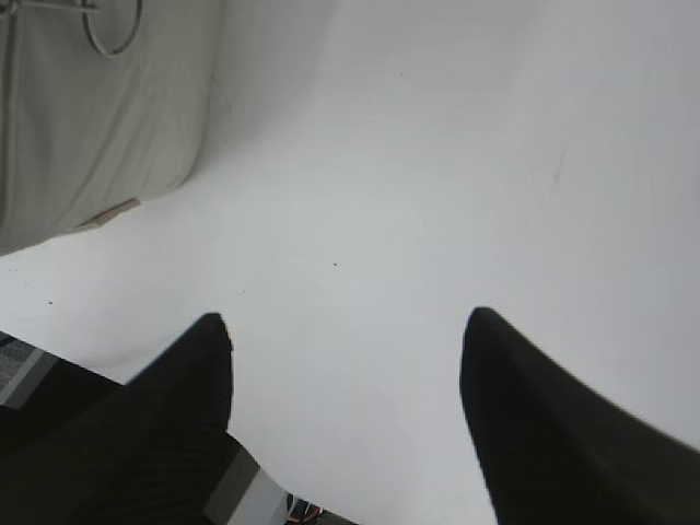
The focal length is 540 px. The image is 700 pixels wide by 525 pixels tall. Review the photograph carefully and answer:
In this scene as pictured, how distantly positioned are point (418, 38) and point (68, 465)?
20.2 cm

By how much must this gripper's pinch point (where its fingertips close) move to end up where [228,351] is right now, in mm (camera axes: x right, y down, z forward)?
(-26, -2, -3)

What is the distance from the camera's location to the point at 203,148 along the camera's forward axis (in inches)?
10.24

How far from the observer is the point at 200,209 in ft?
0.89

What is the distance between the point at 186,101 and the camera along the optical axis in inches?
9.68

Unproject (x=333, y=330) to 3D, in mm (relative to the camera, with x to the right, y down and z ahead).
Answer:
(-10, 46, 280)

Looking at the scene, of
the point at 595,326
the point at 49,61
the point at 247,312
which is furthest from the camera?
the point at 247,312

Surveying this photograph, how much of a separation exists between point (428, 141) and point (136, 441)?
189 millimetres

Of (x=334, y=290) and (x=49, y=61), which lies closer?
(x=49, y=61)

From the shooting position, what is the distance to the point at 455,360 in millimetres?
270

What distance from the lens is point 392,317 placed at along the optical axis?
27.0 cm

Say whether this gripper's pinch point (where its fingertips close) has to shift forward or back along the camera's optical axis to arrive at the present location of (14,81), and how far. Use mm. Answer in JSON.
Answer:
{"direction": "forward", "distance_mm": 24}

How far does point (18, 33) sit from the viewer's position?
14.1 cm

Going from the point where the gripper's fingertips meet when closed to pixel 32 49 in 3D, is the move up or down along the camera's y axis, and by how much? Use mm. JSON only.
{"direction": "up", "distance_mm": 78}

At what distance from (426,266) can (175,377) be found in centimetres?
17.9

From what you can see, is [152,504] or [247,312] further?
[247,312]

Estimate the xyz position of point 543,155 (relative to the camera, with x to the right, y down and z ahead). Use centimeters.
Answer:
(8.1, -3.7, 22.8)

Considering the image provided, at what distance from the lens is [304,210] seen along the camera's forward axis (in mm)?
260

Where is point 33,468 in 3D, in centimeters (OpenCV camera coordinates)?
(-3.9, 2.7, 6.6)

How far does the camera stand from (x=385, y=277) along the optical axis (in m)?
0.26

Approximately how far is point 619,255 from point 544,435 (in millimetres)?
183

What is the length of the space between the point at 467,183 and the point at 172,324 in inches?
7.05

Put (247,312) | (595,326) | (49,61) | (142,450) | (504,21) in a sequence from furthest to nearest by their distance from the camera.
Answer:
(247,312) > (595,326) > (504,21) > (49,61) > (142,450)

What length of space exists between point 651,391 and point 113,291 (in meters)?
0.28

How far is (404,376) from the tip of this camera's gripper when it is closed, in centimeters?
16.7

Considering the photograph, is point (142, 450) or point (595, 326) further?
point (595, 326)

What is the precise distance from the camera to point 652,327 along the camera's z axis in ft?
0.80
